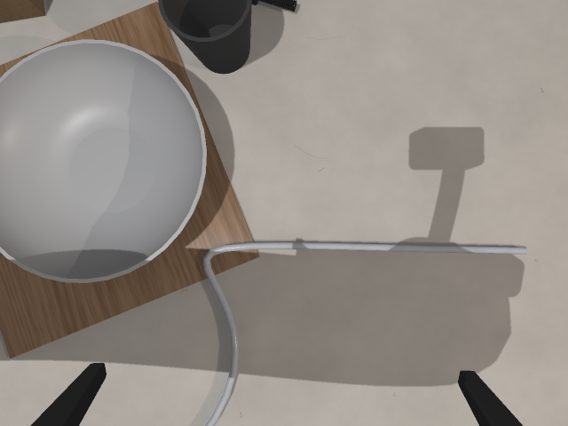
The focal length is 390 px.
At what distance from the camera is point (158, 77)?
31.9 centimetres

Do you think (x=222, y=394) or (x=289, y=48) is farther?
(x=289, y=48)

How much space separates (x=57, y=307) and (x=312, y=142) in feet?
0.879

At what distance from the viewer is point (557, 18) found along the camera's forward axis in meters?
0.351

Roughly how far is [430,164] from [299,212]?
124 millimetres

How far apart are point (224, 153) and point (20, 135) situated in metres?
0.172

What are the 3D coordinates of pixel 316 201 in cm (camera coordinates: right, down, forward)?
(2.9, -1.0, 34.5)

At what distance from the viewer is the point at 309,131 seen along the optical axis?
35.0 centimetres

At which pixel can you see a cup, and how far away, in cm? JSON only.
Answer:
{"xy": [210, 24], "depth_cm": 35.1}

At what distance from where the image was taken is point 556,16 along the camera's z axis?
35.1 centimetres

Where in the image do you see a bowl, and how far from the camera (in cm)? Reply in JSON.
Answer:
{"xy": [95, 161], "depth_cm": 34.6}

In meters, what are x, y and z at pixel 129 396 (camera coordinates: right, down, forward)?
(-0.134, 0.158, 0.337)

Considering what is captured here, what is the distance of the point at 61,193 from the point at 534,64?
1.431ft

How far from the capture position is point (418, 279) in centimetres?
33.7

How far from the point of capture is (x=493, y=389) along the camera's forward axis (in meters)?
0.329

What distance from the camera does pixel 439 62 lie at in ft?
1.152

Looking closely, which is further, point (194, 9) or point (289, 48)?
point (289, 48)

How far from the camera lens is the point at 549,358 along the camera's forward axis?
32.9 cm
